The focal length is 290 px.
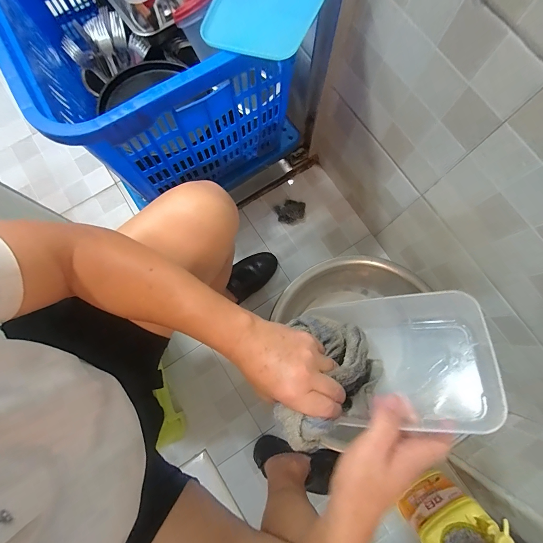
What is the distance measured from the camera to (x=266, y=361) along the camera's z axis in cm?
33.1

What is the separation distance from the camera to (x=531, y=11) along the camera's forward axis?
0.316 m

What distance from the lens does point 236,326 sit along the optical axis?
345mm

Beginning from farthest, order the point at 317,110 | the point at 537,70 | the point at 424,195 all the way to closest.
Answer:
1. the point at 317,110
2. the point at 424,195
3. the point at 537,70

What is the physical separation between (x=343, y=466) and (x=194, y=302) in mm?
231

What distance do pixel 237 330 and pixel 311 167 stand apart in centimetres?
73.3

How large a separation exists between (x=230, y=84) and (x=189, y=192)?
21.4 cm

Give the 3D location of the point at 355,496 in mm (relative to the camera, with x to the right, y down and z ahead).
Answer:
(80, 215, 275)

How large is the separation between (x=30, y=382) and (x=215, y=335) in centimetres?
16.8

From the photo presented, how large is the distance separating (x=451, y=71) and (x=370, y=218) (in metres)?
0.440

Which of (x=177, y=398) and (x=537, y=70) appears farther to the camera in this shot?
(x=177, y=398)

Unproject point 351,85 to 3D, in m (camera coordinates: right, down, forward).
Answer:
(0.170, -0.395, 0.613)

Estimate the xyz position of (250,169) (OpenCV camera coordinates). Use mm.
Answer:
(-55, -262, 743)

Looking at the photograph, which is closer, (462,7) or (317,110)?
(462,7)

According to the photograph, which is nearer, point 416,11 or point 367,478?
point 367,478

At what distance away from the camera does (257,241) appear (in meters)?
0.871

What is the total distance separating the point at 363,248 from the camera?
0.891m

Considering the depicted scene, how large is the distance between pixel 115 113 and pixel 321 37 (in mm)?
462

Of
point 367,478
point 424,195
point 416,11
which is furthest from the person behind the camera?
point 424,195

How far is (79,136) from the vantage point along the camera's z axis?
382 mm

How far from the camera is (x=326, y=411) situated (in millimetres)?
311

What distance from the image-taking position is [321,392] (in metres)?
0.319

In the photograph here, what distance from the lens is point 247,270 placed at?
2.718ft
